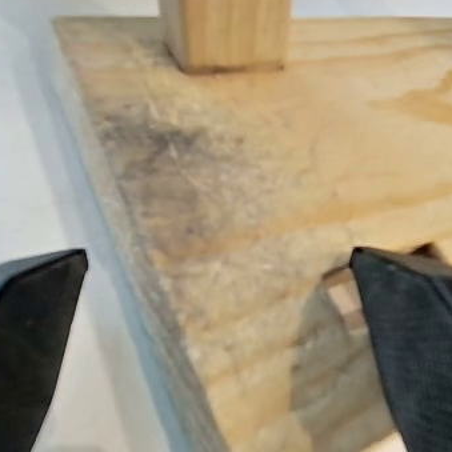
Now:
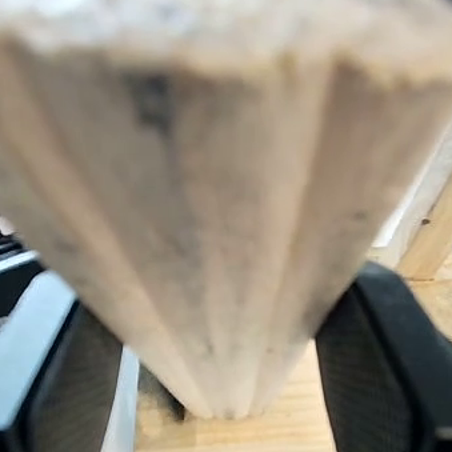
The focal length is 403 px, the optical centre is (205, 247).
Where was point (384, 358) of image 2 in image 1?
on the gripper
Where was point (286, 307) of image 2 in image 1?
moved
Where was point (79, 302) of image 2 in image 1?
moved
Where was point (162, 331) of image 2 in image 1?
moved
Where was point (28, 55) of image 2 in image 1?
out of view
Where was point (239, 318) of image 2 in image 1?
moved
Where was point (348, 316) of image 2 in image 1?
on the gripper
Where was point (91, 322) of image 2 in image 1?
on the gripper
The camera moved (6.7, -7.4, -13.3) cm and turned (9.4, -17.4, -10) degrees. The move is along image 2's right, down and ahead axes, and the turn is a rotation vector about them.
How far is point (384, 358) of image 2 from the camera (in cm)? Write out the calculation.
In image 1: it moves with the camera, so can't triangulate
Depth ≈ 6.0 cm
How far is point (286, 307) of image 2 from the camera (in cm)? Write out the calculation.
In image 1: it moved, so can't triangulate
Depth ≈ 6.9 cm
